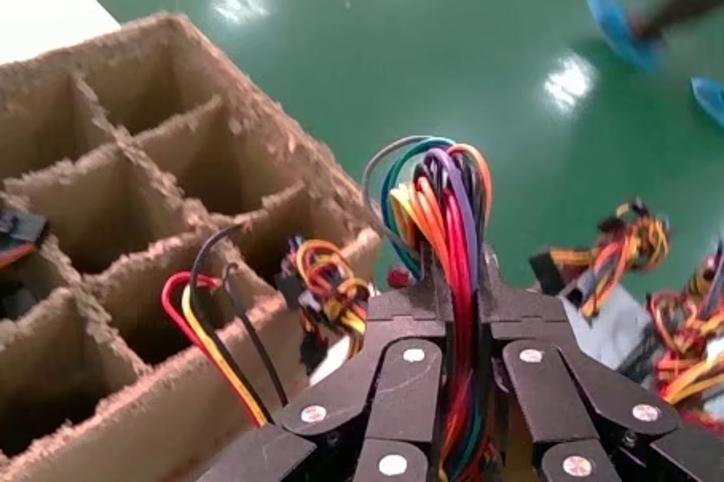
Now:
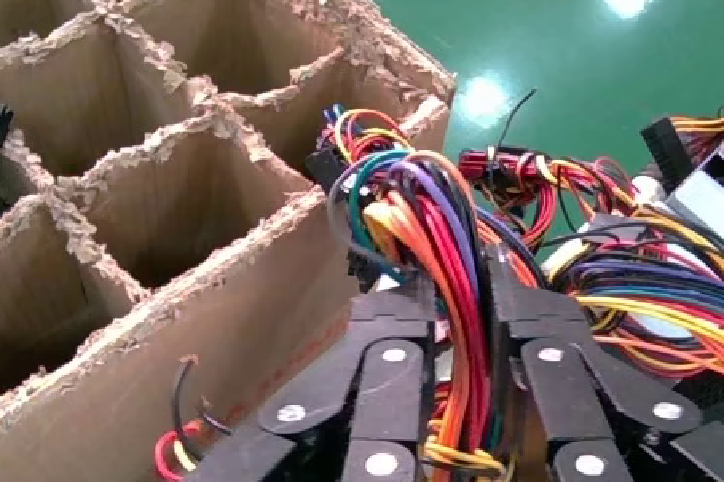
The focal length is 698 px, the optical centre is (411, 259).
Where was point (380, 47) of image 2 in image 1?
[332, 186]
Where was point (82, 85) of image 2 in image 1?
[98, 198]
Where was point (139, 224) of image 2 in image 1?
[136, 311]
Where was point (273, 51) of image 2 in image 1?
[249, 182]
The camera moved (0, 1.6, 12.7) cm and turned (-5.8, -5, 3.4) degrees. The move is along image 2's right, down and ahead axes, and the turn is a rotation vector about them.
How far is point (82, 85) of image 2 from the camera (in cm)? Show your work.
Same point in image 1: (98, 198)
Lens distortion: small
Without the rotation = (98, 198) rotated by (5.8, 5, -3.4) degrees = (160, 146)
Shift in x = 160 - 82 = 78 px
Pixels from centre = 160 - 411 = -251 px
Depth = (focal length * move right - pixels from centre * move ahead) / shift = (698 * 0 - (-251) * 12.7) / 78 = (0 - (-3187.7)) / 78 = 3187.7 / 78 = 40.9 cm
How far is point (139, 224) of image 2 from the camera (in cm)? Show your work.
Same point in image 1: (136, 311)
Lens distortion: small
Without the rotation = (136, 311) rotated by (5.8, 5, -3.4) degrees = (206, 254)
Shift in x = 206 - 139 = 67 px
Pixels from centre = 206 - 411 = -205 px
Depth = (focal length * move right - pixels from centre * move ahead) / shift = (698 * 0 - (-205) * 12.7) / 67 = (0 - (-2603.5)) / 67 = 2603.5 / 67 = 38.9 cm
